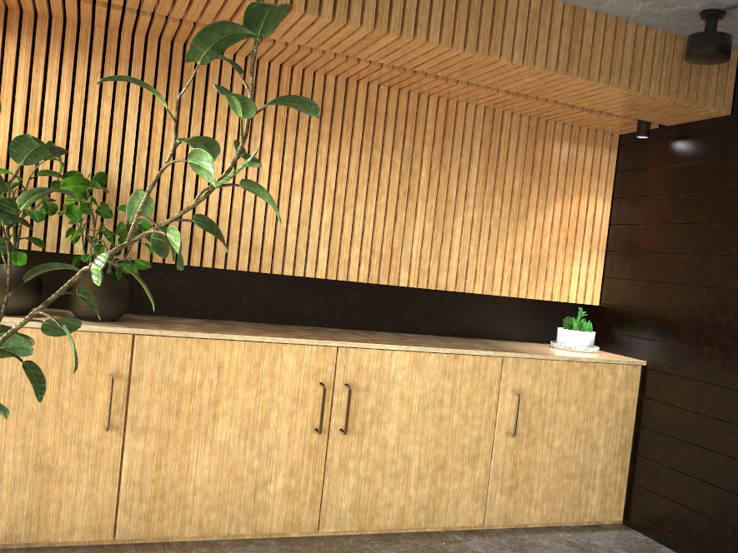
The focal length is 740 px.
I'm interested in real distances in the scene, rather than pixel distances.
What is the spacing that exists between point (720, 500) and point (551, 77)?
2.97 metres

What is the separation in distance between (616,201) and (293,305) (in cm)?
280

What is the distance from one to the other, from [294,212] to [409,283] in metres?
1.02

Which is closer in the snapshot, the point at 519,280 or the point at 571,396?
the point at 571,396

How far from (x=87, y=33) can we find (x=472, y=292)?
320cm

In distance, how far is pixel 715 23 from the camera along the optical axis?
4387 mm

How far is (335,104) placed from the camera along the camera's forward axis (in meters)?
5.22

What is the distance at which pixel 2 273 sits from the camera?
411 cm

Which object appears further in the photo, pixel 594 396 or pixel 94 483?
pixel 594 396

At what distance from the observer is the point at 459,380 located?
16.4ft

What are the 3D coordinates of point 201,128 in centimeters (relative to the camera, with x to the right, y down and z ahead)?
(-115, -101, 510)

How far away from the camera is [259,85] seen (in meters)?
5.02

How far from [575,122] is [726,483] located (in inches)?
113

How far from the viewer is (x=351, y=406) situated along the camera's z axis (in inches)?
187

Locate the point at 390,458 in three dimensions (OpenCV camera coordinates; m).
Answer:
(0.14, 1.20, 4.86)

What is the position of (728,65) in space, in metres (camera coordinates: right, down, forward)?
(2.45, -1.44, 5.03)

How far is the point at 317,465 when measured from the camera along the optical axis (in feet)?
15.3

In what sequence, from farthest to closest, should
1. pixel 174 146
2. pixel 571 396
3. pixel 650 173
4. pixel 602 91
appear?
pixel 650 173, pixel 571 396, pixel 602 91, pixel 174 146

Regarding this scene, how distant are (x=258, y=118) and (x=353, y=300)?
149cm

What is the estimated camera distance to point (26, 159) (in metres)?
2.66

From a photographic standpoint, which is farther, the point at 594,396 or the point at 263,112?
the point at 594,396

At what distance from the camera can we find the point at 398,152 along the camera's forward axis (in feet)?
17.7

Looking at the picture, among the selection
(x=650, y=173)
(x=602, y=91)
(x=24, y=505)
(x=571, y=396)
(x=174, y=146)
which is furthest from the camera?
(x=650, y=173)
